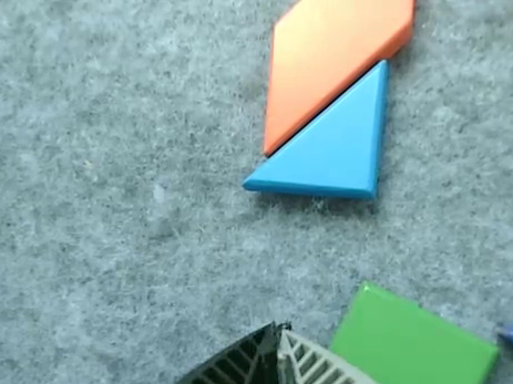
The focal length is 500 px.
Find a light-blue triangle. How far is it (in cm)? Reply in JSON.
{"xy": [331, 159], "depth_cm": 12.5}
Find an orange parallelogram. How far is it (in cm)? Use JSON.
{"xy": [327, 41], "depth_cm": 12.7}
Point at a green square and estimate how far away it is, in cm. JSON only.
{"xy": [434, 365], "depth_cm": 11.8}
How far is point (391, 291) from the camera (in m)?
0.129
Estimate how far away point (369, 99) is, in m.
0.124
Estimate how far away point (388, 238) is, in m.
0.130
